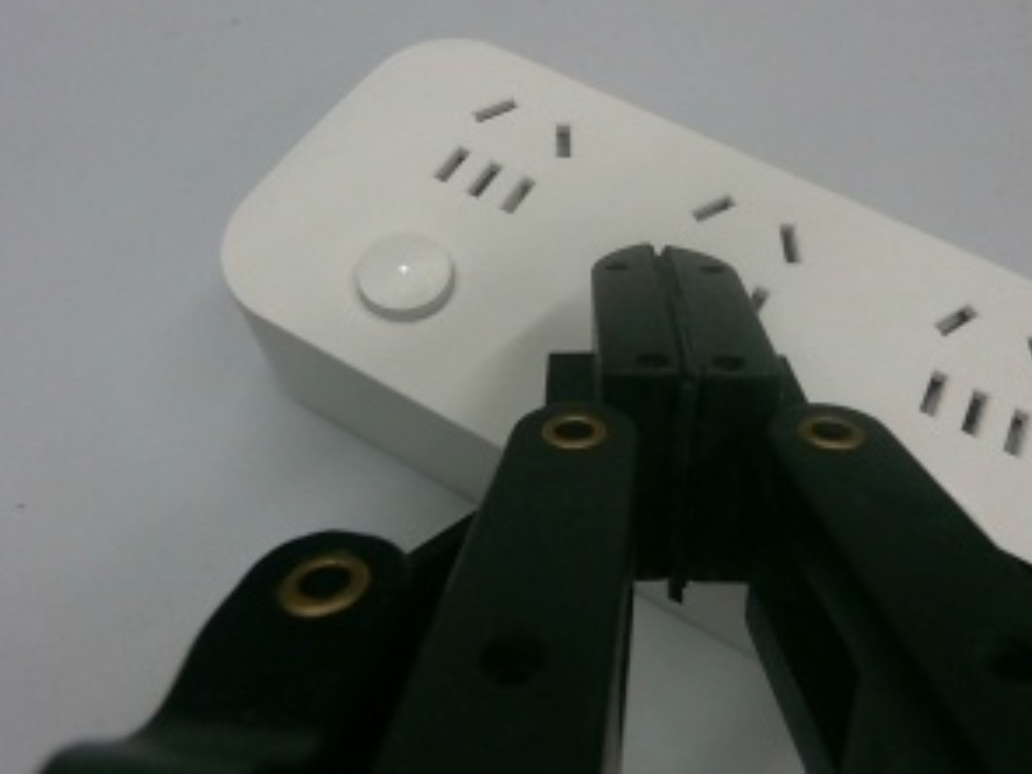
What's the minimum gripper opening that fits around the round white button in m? My estimate is 0.015m.
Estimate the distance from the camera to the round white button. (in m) Around 0.116m.
